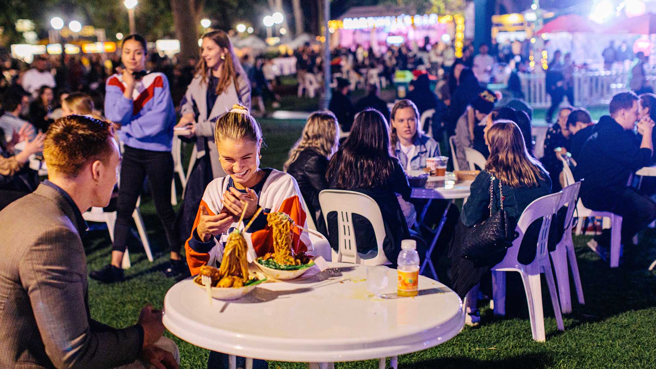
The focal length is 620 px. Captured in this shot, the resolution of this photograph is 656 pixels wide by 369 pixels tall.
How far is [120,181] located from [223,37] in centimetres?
157

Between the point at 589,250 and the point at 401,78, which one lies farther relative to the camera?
the point at 401,78

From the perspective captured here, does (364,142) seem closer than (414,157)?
Yes

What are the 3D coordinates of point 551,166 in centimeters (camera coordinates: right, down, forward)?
(236, -19, 656)

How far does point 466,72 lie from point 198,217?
8000 millimetres

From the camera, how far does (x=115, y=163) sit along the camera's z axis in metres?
2.30

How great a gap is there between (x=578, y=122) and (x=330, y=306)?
516 cm

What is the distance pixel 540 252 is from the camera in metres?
4.20

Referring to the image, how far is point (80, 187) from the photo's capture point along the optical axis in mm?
2166

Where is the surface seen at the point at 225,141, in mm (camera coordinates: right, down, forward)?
(-463, -194, 2820)

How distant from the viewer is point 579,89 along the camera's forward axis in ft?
55.5

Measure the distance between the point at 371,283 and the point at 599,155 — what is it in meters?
3.89

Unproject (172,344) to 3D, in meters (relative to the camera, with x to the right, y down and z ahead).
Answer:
(-0.65, 0.67, 2.60)

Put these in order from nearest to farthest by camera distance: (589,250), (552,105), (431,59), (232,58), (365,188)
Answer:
1. (365,188)
2. (232,58)
3. (589,250)
4. (552,105)
5. (431,59)

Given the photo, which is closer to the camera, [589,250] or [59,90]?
[589,250]

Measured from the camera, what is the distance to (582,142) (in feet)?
21.1

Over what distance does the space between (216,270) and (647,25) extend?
13351 millimetres

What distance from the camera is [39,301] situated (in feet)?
6.31

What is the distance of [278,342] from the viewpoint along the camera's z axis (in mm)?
2004

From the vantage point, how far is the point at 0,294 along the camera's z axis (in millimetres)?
1957

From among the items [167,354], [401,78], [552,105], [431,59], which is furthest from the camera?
[431,59]

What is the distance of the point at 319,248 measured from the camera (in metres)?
3.04

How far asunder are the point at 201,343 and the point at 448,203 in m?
4.20
